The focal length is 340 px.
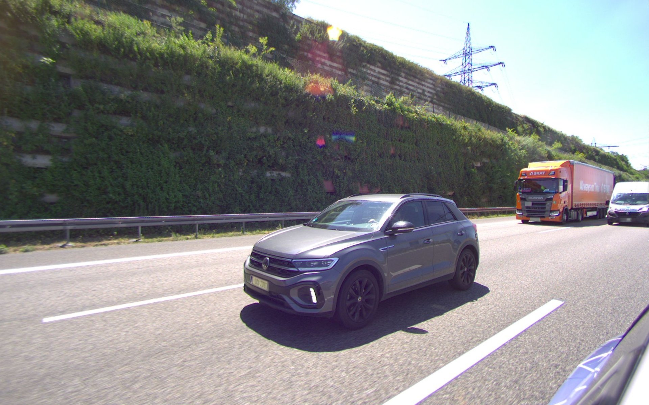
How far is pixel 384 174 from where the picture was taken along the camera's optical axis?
81.0 ft

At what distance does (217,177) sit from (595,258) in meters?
14.1

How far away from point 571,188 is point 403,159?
36.3 feet

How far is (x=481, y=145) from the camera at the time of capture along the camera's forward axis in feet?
119

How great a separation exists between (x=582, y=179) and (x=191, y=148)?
24563mm

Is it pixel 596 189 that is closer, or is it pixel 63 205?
pixel 63 205

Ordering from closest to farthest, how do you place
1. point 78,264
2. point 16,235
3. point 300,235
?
1. point 300,235
2. point 78,264
3. point 16,235

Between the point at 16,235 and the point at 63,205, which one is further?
the point at 63,205

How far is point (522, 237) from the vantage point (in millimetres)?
13027

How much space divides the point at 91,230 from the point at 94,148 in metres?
3.18

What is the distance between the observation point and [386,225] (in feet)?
15.1

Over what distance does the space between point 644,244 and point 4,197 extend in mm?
21438

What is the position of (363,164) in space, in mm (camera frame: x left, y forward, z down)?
(-2982, 23334, -2253)

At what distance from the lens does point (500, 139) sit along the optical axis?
3827 cm

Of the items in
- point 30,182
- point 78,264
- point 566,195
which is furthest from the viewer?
point 566,195

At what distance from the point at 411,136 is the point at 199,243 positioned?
21.7 meters

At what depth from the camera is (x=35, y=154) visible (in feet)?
40.0

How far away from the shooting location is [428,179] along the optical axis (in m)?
28.2

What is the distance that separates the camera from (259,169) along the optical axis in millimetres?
17947

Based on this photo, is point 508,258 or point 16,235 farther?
point 16,235

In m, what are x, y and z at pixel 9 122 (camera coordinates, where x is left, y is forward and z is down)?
(11.04, 11.93, -2.60)

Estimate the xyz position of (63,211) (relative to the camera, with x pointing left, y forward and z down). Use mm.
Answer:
(9424, 12331, 456)

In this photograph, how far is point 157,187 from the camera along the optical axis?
556 inches
